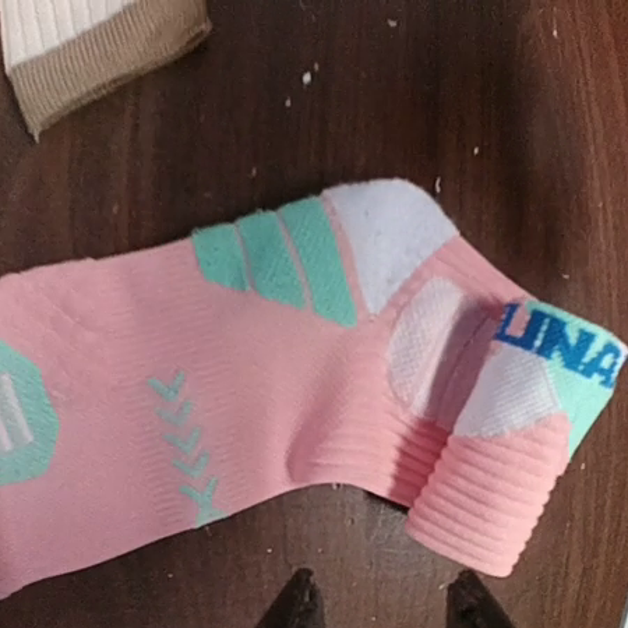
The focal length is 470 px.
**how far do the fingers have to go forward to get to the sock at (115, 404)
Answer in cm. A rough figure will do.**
4

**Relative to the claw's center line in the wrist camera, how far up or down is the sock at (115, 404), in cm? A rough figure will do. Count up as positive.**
2

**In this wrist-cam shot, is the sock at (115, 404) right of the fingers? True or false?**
False.

